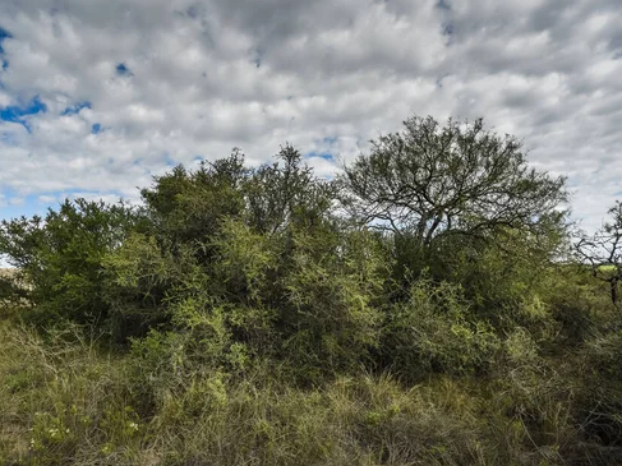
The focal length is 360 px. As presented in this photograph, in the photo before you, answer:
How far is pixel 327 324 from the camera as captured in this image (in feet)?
17.7

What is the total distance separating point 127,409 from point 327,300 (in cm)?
292

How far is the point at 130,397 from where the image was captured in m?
4.36

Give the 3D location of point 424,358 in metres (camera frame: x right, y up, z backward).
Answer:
(1.82, -2.02, -5.87)

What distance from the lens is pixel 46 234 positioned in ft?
25.1

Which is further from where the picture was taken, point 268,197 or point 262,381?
point 268,197

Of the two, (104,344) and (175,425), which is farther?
(104,344)

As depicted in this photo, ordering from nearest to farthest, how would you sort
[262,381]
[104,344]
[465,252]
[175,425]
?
[175,425]
[262,381]
[104,344]
[465,252]

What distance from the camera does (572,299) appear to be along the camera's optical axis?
7.45 metres

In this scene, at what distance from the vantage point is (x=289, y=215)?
662 cm

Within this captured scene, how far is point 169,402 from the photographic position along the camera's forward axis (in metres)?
4.12

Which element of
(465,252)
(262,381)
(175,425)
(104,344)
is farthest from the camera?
(465,252)

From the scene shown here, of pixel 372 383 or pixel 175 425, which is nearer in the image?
pixel 175 425

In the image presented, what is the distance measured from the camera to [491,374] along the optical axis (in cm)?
568

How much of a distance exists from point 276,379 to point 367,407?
1.24 meters

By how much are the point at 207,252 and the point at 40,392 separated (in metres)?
3.01

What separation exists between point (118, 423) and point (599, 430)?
18.5ft

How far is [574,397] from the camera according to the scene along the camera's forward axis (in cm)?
484

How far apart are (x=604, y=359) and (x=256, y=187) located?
580 centimetres

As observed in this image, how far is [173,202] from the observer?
6932 millimetres

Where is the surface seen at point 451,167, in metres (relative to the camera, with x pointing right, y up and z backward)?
(3.23, 1.51, -8.44)

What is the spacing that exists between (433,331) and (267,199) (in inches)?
144

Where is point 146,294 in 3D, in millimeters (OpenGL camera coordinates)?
(-2687, -997, -5621)
